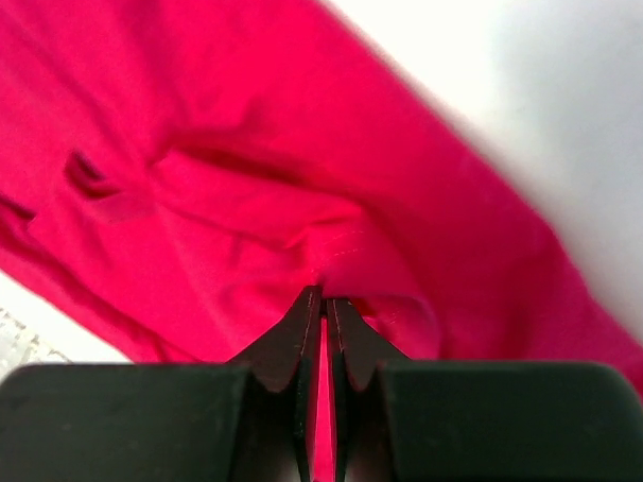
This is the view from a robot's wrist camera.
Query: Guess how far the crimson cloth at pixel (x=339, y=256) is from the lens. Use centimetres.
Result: 15.2 cm
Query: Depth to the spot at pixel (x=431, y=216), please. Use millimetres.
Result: 148 mm
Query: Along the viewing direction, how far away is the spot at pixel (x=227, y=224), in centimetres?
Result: 16.5 cm
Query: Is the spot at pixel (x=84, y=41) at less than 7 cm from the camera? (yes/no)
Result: no
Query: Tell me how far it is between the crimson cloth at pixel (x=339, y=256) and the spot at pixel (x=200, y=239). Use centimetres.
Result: 5.9 cm
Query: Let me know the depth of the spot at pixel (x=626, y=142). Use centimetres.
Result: 11.9 cm
